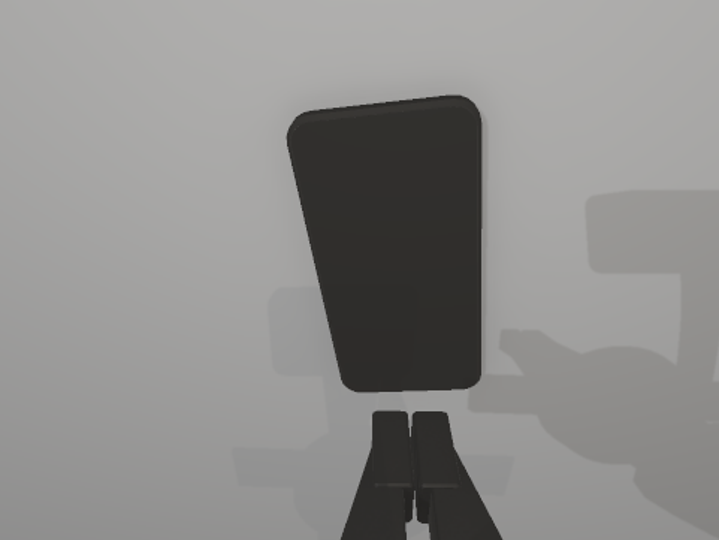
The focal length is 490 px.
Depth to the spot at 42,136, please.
Estimated at 0.190 m.
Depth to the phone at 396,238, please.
Estimated at 0.194 m.
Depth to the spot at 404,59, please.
Estimated at 0.163 m.
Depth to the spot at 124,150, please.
Estimated at 0.191 m.
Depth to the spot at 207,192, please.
Estimated at 0.198 m.
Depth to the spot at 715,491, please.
Estimated at 0.285 m.
